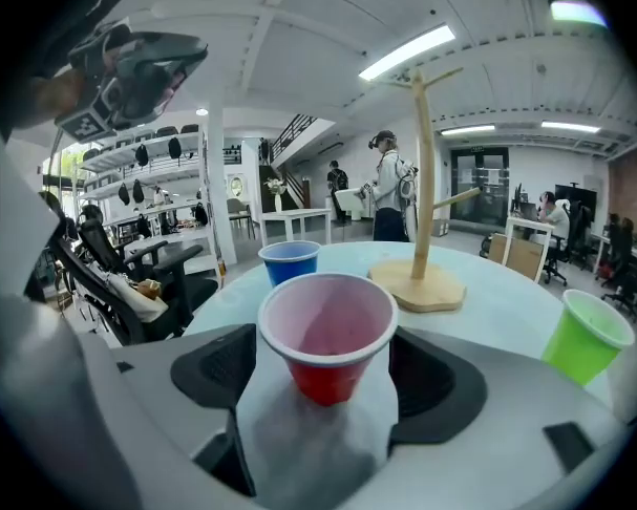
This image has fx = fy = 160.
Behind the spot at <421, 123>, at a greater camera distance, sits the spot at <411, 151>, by 2.73 meters.
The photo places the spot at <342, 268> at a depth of 0.33 meters.
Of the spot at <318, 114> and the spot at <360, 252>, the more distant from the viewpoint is the spot at <318, 114>.
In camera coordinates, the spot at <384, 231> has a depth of 1.59 meters.
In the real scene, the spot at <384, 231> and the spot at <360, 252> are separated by 1.33 meters, point to point.
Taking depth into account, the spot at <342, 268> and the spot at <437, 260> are 0.23 meters apart.
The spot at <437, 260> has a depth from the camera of 0.32 meters.
